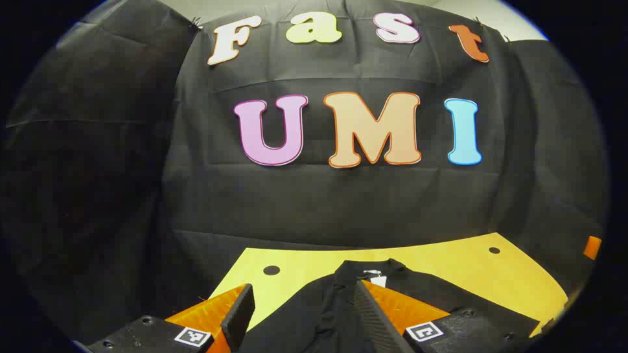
Q: Estimate depth: the black long-sleeved garment at column 314, row 335. Give it in centimeters. Round it. Say it as you would aloud.
A: Twenty-nine centimetres.
Q: Point column 301, row 243 — depth? Give it in centimeters. Round it. Say it as you would aloud.
A: Seventy-nine centimetres.
Q: distance camera point column 260, row 274
Give it in centimeters. Round it. Say it as you would aloud.
A: Fifty-three centimetres.
